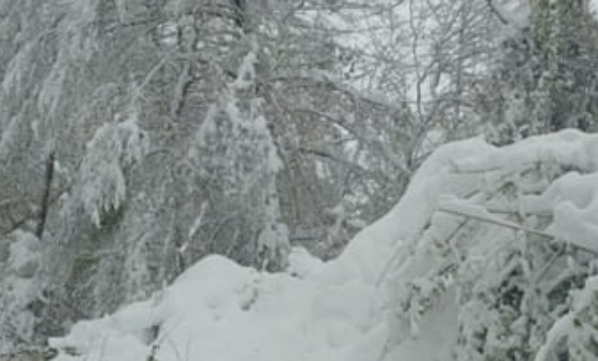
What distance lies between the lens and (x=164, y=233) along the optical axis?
9.20 meters

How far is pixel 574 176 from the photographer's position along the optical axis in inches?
160

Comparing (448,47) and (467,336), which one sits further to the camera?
(448,47)

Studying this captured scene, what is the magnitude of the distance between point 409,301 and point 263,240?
14.6 feet

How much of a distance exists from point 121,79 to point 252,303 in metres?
3.69

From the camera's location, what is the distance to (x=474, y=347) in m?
4.23

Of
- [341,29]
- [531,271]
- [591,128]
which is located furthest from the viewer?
[341,29]

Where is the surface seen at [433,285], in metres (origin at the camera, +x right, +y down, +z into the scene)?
(0.59, 0.46, 4.38)

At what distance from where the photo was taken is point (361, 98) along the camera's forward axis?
10.2 metres

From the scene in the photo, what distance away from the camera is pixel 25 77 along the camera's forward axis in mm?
9527

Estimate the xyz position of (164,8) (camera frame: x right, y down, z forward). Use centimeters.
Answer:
(-126, -162, 942)

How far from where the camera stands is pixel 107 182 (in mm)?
9021

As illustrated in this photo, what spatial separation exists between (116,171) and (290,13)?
2.48 meters

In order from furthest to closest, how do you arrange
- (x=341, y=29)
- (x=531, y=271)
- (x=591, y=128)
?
(x=341, y=29) > (x=591, y=128) > (x=531, y=271)

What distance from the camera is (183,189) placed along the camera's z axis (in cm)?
921

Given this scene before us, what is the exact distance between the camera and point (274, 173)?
8.89 meters

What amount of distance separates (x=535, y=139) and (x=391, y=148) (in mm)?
5721

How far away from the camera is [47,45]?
9579 mm

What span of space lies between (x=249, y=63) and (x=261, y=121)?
63cm

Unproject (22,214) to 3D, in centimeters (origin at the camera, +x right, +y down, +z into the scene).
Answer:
(-271, 32, 1014)

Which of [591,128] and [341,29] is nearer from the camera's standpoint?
[591,128]

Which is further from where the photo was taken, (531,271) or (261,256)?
(261,256)

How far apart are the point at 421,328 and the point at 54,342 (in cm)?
327
